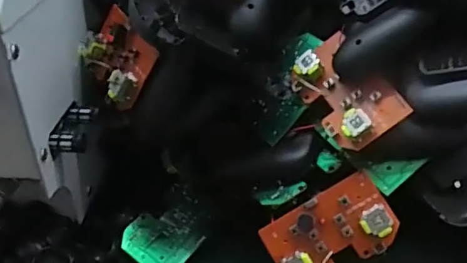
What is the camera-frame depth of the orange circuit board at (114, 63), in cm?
38.4
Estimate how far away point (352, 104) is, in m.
0.359
